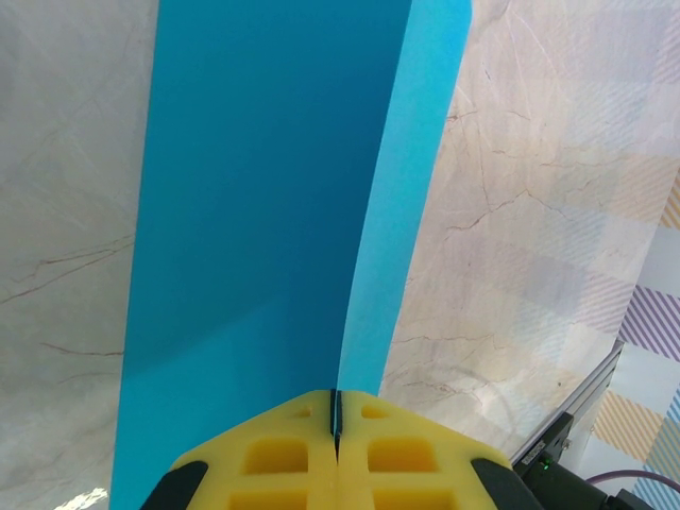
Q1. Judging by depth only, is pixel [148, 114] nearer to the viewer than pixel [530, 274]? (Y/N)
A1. Y

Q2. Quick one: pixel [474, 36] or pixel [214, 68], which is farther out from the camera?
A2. pixel [474, 36]

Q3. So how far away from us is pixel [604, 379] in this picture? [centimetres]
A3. 58.1

